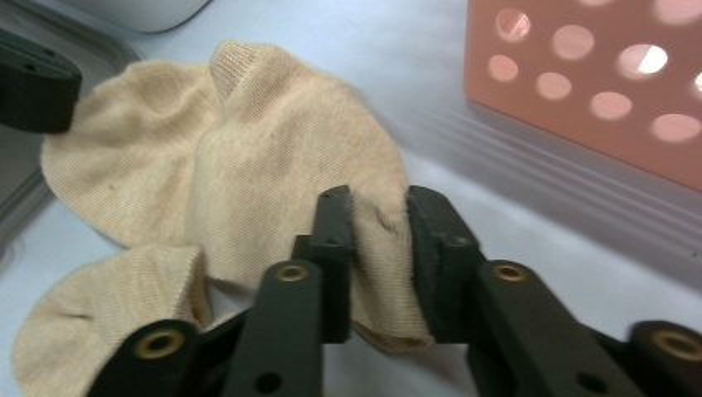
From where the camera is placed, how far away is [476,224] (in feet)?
0.36

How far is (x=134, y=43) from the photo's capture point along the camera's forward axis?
0.606 ft

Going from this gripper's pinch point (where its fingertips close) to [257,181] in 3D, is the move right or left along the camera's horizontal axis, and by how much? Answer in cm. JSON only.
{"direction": "left", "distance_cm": 3.4}

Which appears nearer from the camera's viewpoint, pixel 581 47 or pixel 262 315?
pixel 262 315

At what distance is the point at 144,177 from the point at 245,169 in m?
0.04

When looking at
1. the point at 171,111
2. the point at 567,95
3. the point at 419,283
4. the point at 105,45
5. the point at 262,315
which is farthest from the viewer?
the point at 105,45

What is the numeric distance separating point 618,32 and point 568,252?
0.06 metres

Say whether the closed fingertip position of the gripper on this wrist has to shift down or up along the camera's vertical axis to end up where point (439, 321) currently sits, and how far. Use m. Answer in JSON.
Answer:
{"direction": "down", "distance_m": 0.019}

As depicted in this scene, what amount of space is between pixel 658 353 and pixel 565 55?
7.0 cm

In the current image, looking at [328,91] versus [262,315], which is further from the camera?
[328,91]

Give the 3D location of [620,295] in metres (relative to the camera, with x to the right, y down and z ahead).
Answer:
(0.072, 0.026, 0.095)

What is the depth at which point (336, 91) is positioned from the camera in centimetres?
11.4

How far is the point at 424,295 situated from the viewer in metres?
0.08

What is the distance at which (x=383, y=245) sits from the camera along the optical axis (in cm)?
8.5

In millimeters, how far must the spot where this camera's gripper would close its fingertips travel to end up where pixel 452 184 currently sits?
28

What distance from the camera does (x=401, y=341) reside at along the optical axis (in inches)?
3.87

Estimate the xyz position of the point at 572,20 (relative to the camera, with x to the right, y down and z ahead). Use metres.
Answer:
(0.051, -0.041, 0.082)

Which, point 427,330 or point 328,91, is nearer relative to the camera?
point 427,330

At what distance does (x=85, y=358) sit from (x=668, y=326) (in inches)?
4.90

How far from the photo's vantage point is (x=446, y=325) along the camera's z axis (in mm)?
73

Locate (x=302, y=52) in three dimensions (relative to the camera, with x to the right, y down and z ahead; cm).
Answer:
(-2.1, -6.5, 15.9)

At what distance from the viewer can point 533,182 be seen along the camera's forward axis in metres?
0.11

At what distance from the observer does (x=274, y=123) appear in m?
0.11

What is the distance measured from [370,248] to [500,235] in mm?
47

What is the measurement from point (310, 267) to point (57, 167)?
0.11 meters

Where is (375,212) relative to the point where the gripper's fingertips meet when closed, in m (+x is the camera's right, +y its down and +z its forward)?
(-0.003, -0.003, -0.022)

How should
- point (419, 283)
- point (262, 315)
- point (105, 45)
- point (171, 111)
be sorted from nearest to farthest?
point (262, 315) < point (419, 283) < point (171, 111) < point (105, 45)
